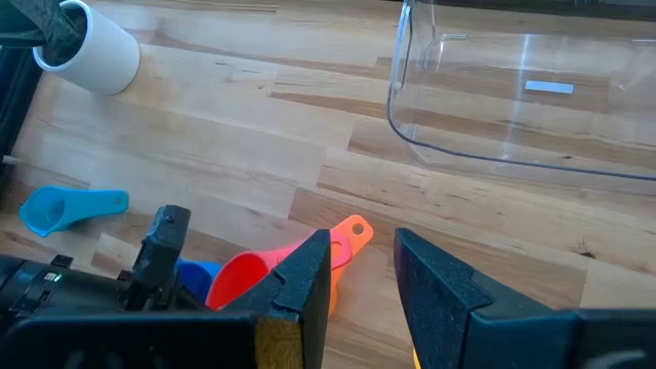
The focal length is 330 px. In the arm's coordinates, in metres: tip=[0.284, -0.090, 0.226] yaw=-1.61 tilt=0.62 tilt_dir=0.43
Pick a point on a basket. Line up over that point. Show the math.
Basket: pixel (513, 103)
Spot straight below the gripper: (417, 246)
Offset right in the picture ≈ 0.100 m
Offset up in the picture ≈ 0.140 m
Picture right, in the arm's axes = (cos(yaw), sin(yaw)) = (cos(-1.61), sin(-1.61)) = (-0.039, -0.999)
Picture up, in the arm's axes = (-sin(yaw), cos(yaw)) = (0.999, -0.039)
Move = offset right × picture right + offset up × picture up = 0.100 × (-0.039, -0.999) + 0.140 × (0.999, -0.039) = (0.136, -0.105) m
Goal = tip + move = (0.284, -0.090) + (0.136, -0.105) = (0.420, -0.195) m
Length of the move = √(0.136² + (-0.105)²) = 0.172 m
Lined up already (within 0.02 m)? 0.172 ≥ 0.02, so no
